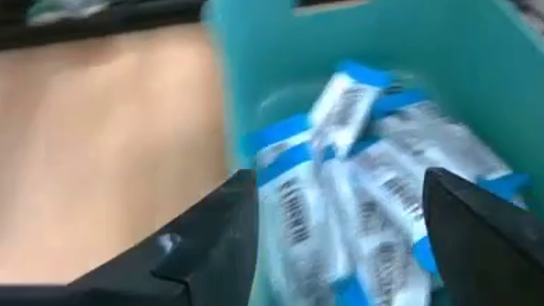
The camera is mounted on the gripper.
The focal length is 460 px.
the teal bin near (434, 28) distance along gripper axis ... 17.9 centimetres
alignment offset from the gripper axis to the teal bin ... Right: 6.4 centimetres, up: 0.9 centimetres
